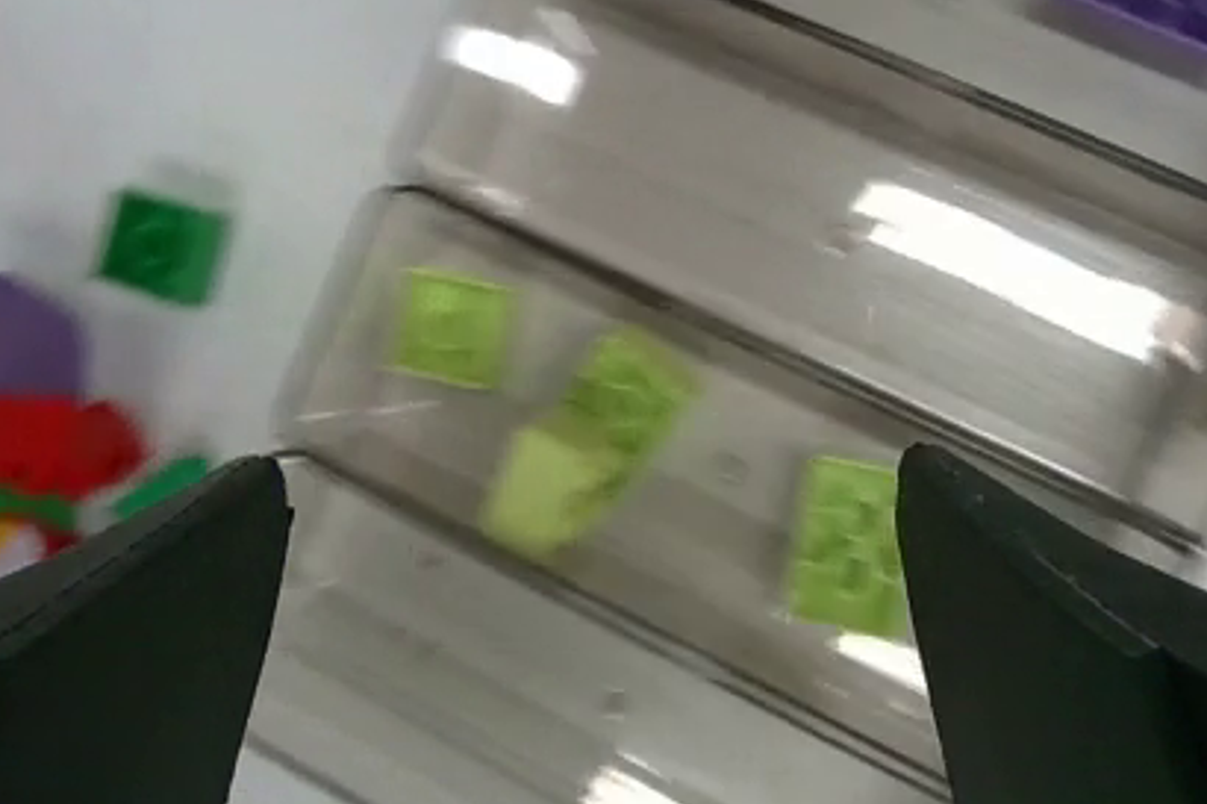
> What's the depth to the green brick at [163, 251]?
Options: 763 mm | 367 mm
367 mm
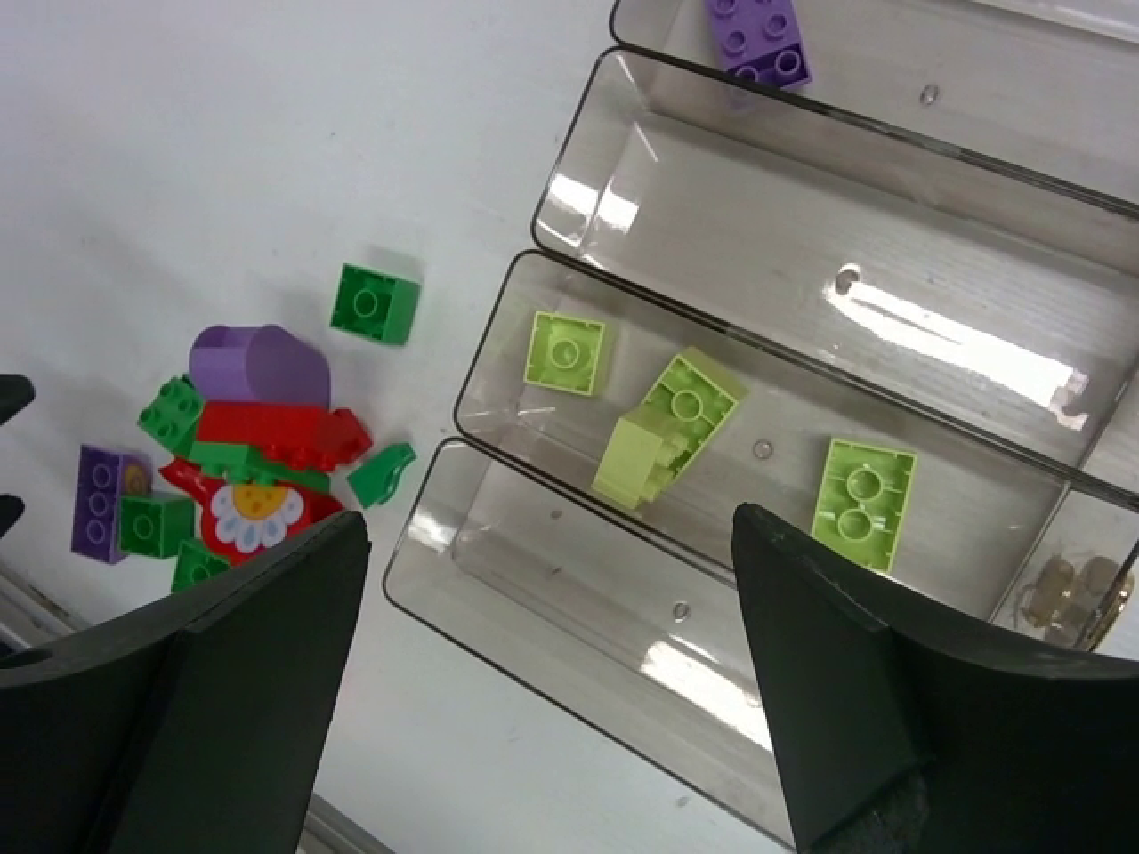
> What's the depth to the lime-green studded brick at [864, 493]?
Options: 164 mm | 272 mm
272 mm
